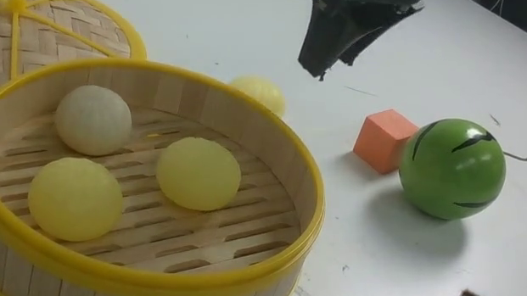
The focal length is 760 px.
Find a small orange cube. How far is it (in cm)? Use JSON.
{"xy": [388, 129], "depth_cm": 64.1}
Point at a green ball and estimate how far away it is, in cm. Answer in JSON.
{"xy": [451, 170], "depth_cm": 56.0}
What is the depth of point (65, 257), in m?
0.39
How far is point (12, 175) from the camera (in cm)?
49.3
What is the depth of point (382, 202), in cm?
62.7
